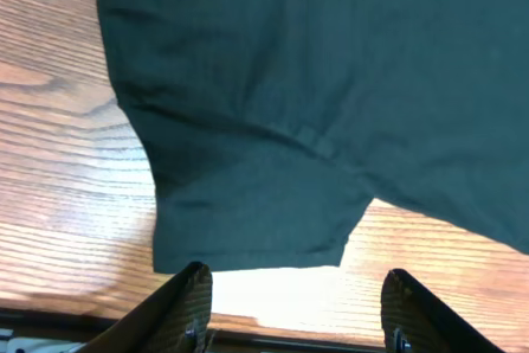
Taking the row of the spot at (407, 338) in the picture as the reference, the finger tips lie above it.
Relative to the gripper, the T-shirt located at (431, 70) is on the right.
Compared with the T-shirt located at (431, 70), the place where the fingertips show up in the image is lower.
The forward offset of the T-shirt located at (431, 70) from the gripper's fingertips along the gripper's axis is 200 mm.
